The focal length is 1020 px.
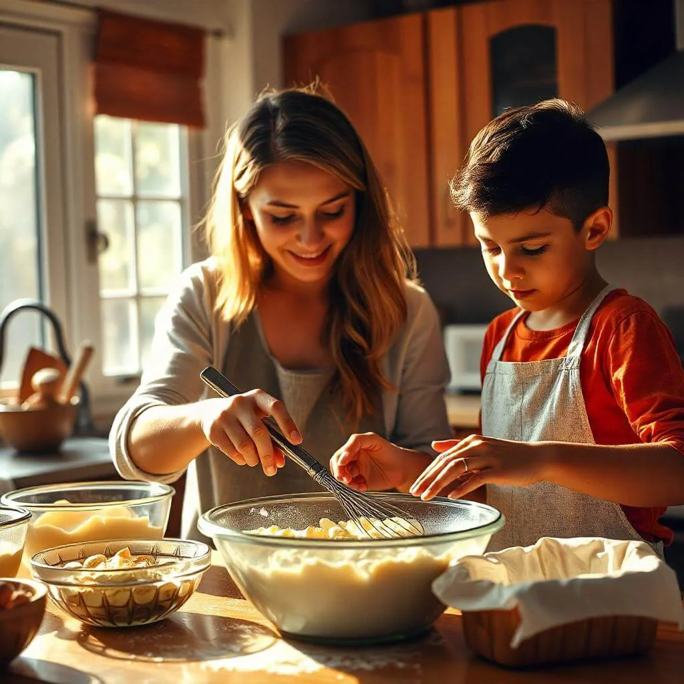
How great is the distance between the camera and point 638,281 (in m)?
3.33

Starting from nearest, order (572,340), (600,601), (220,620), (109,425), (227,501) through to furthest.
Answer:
(600,601), (220,620), (572,340), (227,501), (109,425)

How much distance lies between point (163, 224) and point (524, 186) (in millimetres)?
2258

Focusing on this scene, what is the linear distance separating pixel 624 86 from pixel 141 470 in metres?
2.07

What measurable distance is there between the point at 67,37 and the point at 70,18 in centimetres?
6

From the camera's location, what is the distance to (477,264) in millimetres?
3604

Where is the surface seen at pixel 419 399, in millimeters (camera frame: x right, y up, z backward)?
(130, -97, -1715)

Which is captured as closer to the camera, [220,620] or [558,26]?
[220,620]

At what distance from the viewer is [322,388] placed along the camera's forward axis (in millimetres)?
1697

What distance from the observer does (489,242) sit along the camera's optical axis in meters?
1.32

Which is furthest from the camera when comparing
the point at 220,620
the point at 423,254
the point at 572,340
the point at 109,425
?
the point at 423,254

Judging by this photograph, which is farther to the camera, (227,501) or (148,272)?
(148,272)

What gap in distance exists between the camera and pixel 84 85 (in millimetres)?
3074

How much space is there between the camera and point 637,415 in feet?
3.92

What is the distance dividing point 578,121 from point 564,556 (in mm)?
604

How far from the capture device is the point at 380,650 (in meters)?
0.99

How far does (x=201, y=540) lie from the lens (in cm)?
173

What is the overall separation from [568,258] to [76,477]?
1.46 meters

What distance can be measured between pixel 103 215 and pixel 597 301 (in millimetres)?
2162

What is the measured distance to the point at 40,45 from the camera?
2.96 m

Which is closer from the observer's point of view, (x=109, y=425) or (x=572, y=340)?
(x=572, y=340)

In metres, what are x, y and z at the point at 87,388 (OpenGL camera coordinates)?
(-0.70, -0.13, -2.82)

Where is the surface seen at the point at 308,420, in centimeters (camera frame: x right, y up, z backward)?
(-5, -13, -169)
